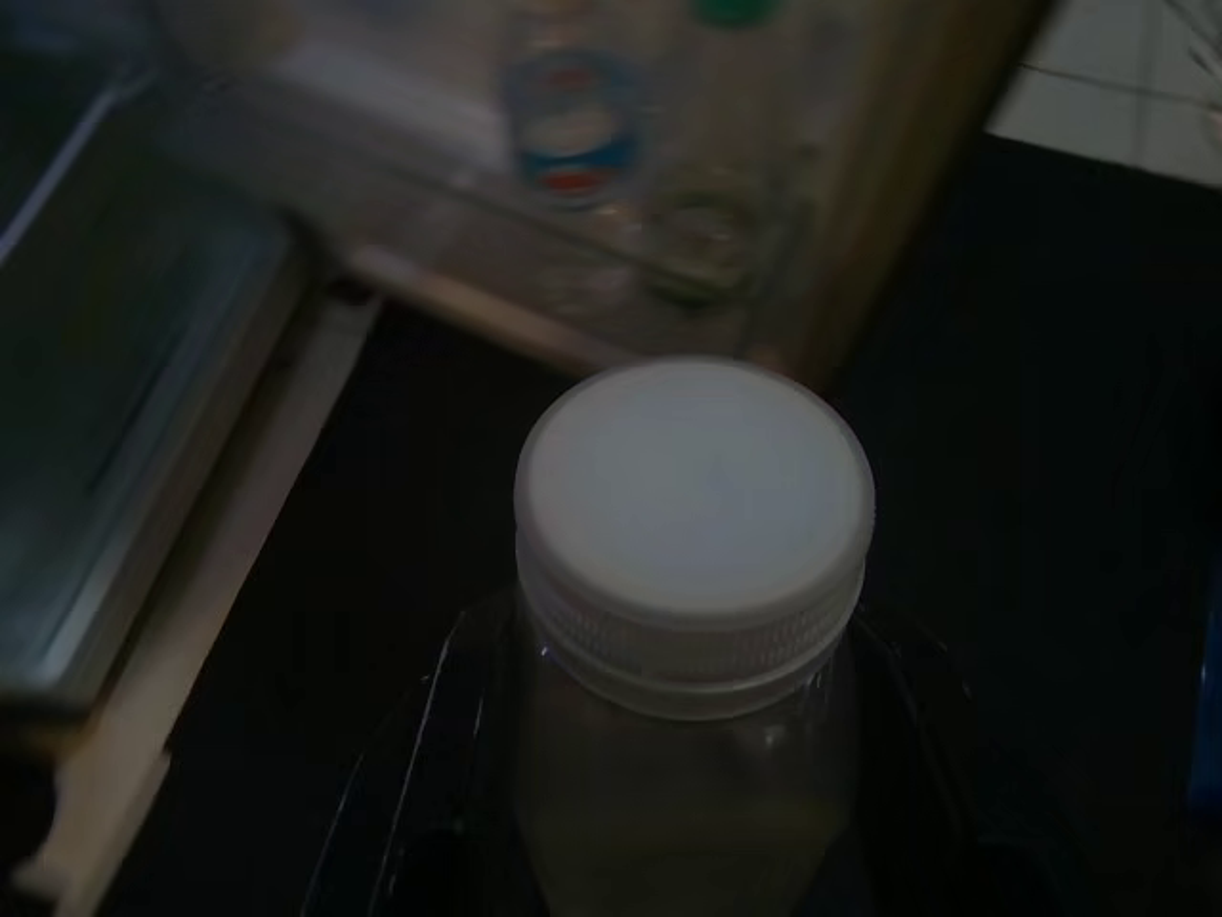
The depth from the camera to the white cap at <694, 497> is 7.3 cm.
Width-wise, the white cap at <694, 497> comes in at 3.2 cm.
